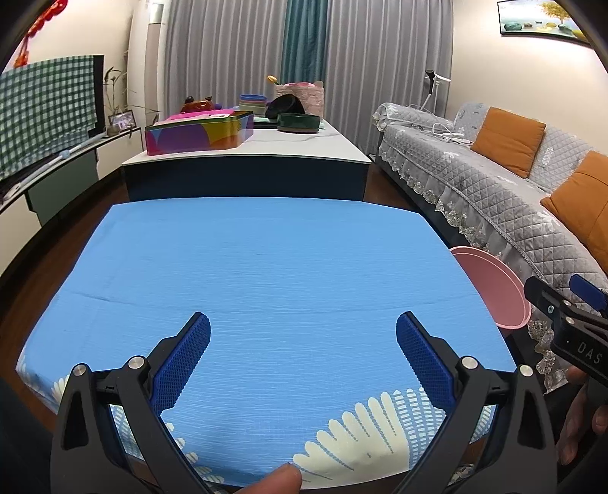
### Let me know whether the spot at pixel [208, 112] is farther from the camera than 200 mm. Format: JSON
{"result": true}

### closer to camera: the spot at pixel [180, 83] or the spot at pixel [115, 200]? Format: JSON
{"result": "spot at pixel [115, 200]"}

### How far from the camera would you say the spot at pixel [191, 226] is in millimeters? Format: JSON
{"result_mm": 389}

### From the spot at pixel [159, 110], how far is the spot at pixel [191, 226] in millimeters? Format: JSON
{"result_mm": 1889}

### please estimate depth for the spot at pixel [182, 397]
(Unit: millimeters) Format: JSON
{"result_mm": 164}

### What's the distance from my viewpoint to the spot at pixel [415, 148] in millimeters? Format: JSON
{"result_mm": 1136}

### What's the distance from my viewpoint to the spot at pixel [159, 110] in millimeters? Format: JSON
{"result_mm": 1466}

